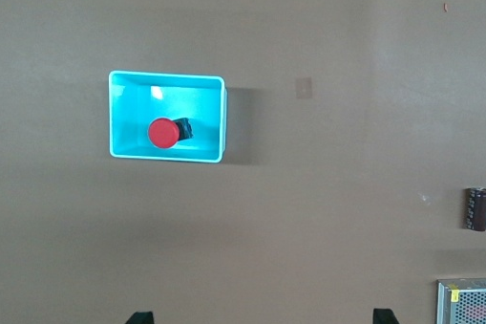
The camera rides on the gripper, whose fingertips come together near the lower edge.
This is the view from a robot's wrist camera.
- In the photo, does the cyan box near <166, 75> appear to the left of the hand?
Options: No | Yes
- Yes
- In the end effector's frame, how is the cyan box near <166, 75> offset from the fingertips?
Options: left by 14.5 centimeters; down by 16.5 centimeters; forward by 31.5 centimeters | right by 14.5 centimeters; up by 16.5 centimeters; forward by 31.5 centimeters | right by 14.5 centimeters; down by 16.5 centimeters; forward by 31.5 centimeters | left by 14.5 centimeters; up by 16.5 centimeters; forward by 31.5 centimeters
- left by 14.5 centimeters; up by 16.5 centimeters; forward by 31.5 centimeters
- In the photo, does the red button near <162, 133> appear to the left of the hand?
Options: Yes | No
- Yes
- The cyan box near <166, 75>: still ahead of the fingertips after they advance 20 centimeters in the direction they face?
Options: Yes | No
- Yes
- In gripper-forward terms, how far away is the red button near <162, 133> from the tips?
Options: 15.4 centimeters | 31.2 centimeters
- 31.2 centimeters
